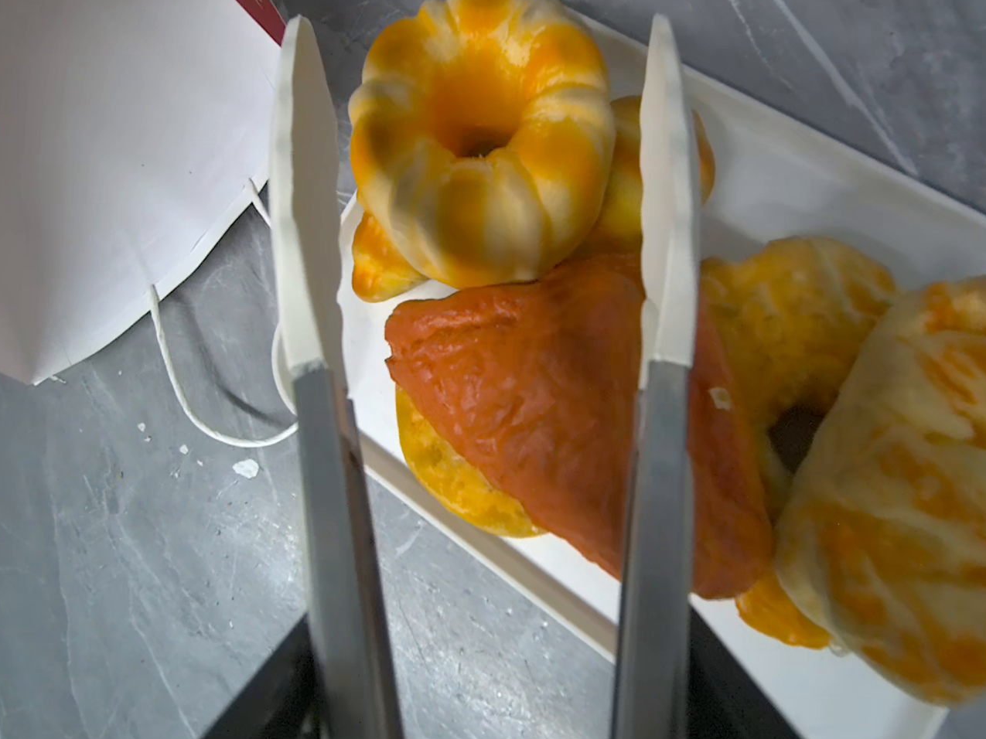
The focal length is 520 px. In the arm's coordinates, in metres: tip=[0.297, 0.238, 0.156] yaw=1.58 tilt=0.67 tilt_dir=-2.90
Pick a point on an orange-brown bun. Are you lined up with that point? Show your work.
Orange-brown bun: pixel (540, 397)
Spot straight below the gripper: (539, 526)
Offset right in the image ~ 0.005 m
Offset up in the image ~ 0.042 m
Image right, in the arm's axes = (cos(yaw), sin(yaw)) = (cos(1.58), sin(1.58)) = (-0.009, 1.000)
Image up, in the arm's axes = (-sin(yaw), cos(yaw)) = (-1.000, -0.009)
Move = offset right * image right + offset up * image up = 0.005 * (-0.009, 1.000) + 0.042 * (-1.000, -0.009) = (-0.042, 0.005) m
Target = tip + move = (0.297, 0.238) + (-0.042, 0.005) = (0.255, 0.243) m
Distance to move = sqrt((-0.042)**2 + 0.005**2) = 0.042 m
Lined up (within 0.02 m)? 0.042 >= 0.02, so no
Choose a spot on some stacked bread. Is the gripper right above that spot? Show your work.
Stacked bread: pixel (484, 140)
Spot straight below the gripper: (539, 526)
Offset right in the image ~ -0.013 m
Offset up in the image ~ 0.124 m
Image right, in the arm's axes = (cos(yaw), sin(yaw)) = (cos(1.58), sin(1.58)) = (-0.009, 1.000)
Image up, in the arm's axes = (-sin(yaw), cos(yaw)) = (-1.000, -0.009)
Move = offset right * image right + offset up * image up = -0.013 * (-0.009, 1.000) + 0.124 * (-1.000, -0.009) = (-0.124, -0.014) m
Target = tip + move = (0.297, 0.238) + (-0.124, -0.014) = (0.173, 0.224) m
Distance to move = sqrt((-0.124)**2 + (-0.014)**2) = 0.125 m
Lined up (within 0.02 m)? 0.125 >= 0.02, so no
